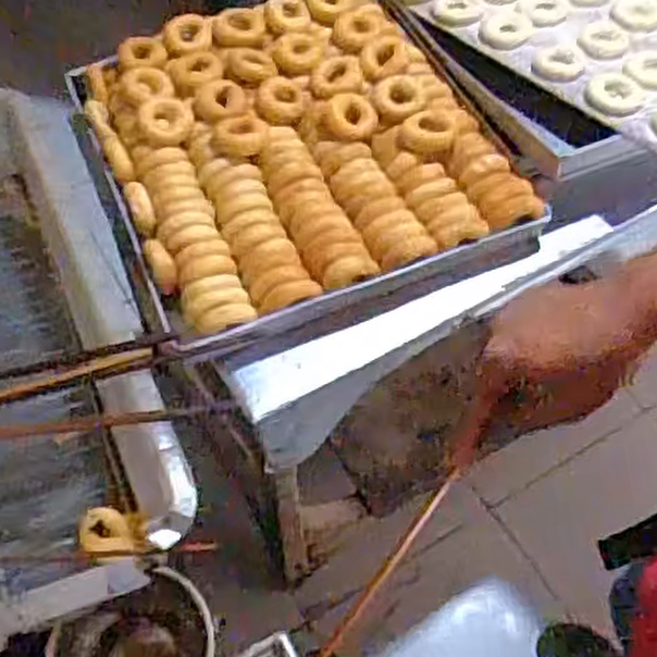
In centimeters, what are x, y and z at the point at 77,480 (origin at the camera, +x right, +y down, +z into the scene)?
(-26.1, 15.4, 87.2)

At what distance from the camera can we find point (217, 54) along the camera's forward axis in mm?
1107

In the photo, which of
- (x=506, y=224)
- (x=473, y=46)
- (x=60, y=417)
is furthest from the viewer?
(x=473, y=46)

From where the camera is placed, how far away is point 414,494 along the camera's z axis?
1505 mm

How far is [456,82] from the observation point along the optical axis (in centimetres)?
107.4

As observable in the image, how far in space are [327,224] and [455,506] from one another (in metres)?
0.731

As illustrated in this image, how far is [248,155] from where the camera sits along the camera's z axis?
40.72 inches

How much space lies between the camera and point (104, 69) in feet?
3.695

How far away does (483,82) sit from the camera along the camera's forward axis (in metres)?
1.070

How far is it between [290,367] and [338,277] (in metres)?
0.114

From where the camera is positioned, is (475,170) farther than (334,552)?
No

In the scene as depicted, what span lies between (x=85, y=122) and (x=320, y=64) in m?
0.326

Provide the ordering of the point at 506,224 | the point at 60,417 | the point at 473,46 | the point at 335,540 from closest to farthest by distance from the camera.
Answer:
the point at 60,417 < the point at 506,224 < the point at 473,46 < the point at 335,540

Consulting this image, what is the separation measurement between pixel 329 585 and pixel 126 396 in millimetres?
805

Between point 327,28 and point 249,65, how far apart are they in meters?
0.133

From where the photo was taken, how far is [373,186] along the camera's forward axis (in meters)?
1.019

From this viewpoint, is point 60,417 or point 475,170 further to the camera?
point 475,170

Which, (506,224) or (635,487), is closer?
(506,224)

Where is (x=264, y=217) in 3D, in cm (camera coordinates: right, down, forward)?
(-7.7, -13.7, 99.2)

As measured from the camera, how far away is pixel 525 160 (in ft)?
3.344

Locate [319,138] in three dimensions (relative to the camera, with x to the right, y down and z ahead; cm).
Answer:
(-1.2, -24.7, 105.4)

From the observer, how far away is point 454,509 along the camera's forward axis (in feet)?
4.995

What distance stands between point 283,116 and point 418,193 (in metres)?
0.211
